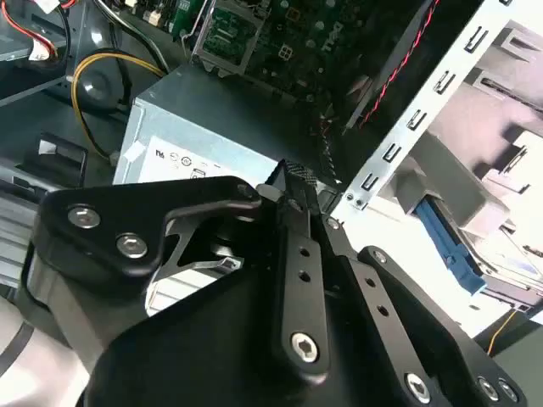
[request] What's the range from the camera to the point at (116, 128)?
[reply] 34.9 cm
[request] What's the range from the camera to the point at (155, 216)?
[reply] 8.3 cm
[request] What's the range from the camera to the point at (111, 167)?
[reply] 28.3 cm
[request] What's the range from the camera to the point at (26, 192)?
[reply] 22.3 cm
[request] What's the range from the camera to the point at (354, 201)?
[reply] 21.2 cm
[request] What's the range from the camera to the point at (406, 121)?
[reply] 18.1 cm
